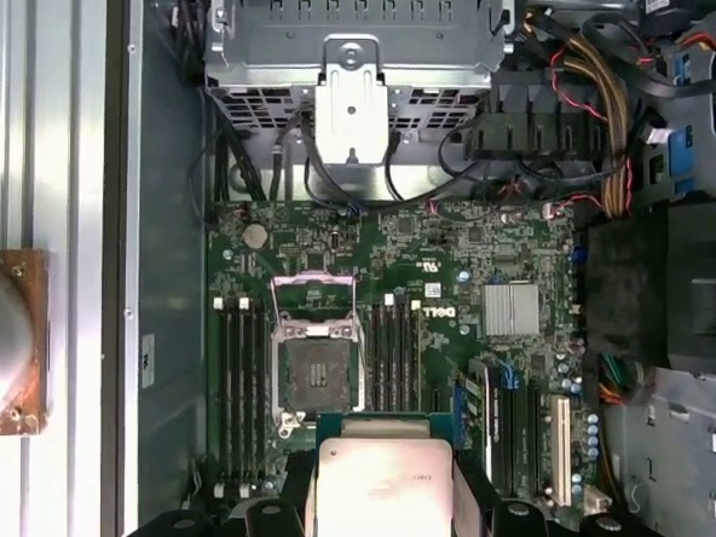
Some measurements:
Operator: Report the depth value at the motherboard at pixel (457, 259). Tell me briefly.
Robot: Measured from the camera, the motherboard at pixel (457, 259) is 16 inches away.
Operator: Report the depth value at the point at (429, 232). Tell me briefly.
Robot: Measured from the camera, the point at (429, 232) is 16 inches away.
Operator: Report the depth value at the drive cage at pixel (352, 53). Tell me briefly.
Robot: Measured from the camera, the drive cage at pixel (352, 53) is 13 inches away.
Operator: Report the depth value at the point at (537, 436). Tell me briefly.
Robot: Measured from the camera, the point at (537, 436) is 15 inches away.
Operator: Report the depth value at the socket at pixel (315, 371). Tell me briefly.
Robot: Measured from the camera, the socket at pixel (315, 371) is 15 inches away.
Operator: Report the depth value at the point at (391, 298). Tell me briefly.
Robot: Measured from the camera, the point at (391, 298) is 15 inches away.
